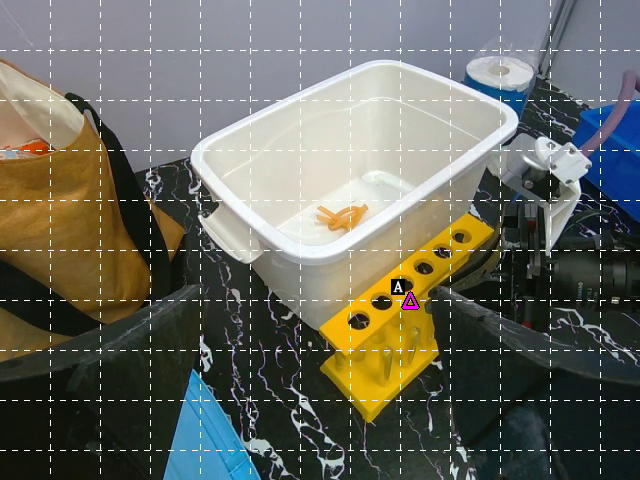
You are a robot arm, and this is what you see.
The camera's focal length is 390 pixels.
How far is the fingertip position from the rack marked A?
approx 0.258 m
